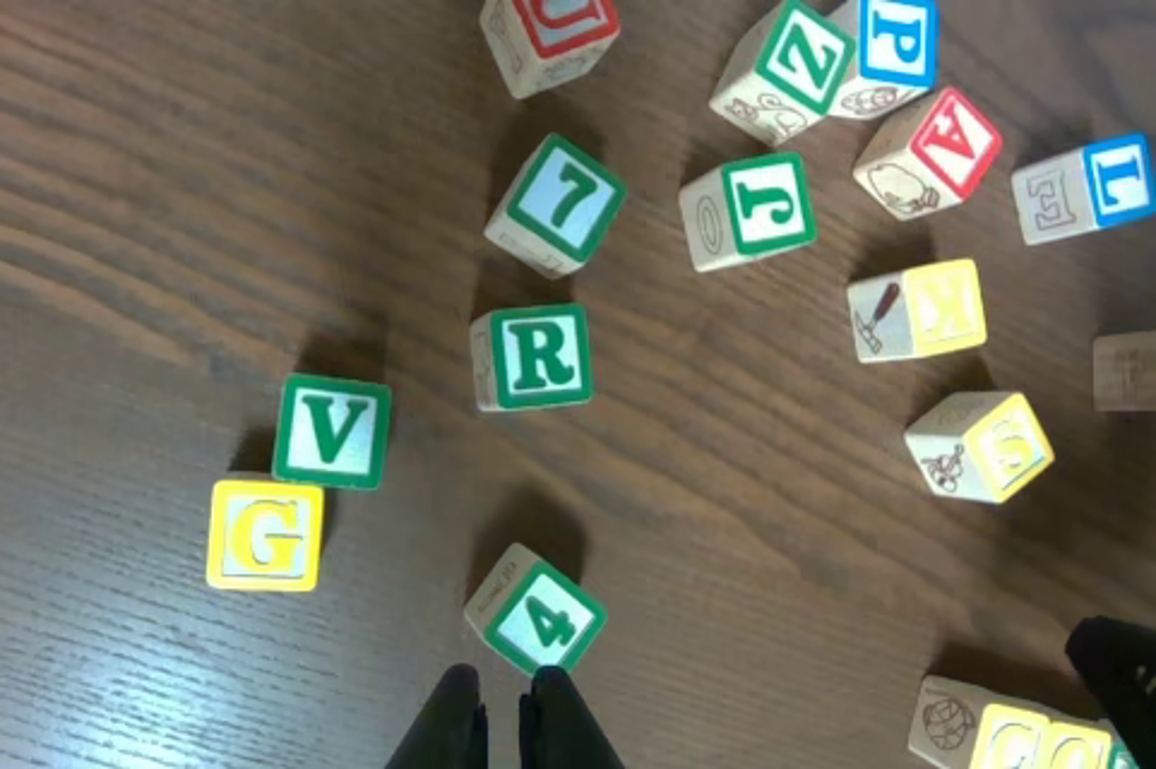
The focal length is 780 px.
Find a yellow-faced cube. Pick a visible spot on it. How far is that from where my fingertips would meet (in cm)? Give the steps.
Where the fingertips would meet: at (489, 709), depth ≈ 9.5 cm
Yellow-faced cube: at (265, 513), depth ≈ 21.8 cm
Forward = object depth − fingertip depth = 21.8 − 9.5 = 12.3 cm
Right of the fingertips ≈ -6.4 cm
Down from the fingertips ≈ -1.1 cm
Distance = √(forward² + right² + down²) = √(12.3² + (-6.4)² + (-1.1)²) = 13.9 cm
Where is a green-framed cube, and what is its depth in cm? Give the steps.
Pixel: (335, 409)
Edges: (280, 425), (385, 439)
Size in the image = √((385 − 280)² + (439 − 425)²) = 106 px
Real size ≈ 2.9 cm
Depth = focal length × real size ÷ size in the image = 780 × 2.9 ÷ 106 = 21.3 cm
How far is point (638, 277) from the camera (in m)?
0.273
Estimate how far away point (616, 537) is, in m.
0.274
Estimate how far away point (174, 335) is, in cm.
24.0
